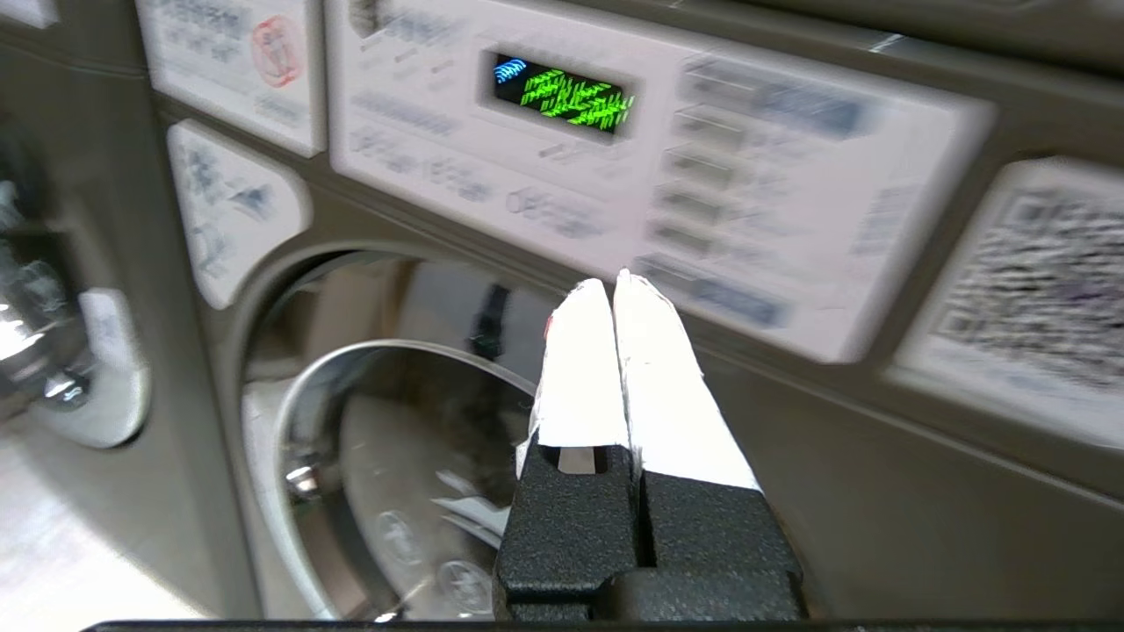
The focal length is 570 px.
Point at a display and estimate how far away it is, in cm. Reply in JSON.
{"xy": [575, 99], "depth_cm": 24.1}
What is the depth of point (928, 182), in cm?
19.1
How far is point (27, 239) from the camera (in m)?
0.659
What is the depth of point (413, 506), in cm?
46.5
